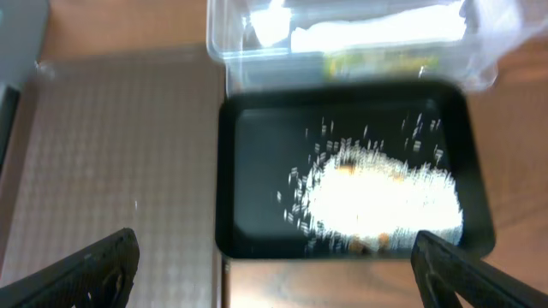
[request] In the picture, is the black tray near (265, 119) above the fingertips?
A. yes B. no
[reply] A
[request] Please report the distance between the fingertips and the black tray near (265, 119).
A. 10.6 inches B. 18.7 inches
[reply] A
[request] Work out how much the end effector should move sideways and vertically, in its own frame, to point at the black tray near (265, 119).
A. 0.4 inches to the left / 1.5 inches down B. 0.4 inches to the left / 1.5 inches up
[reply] A
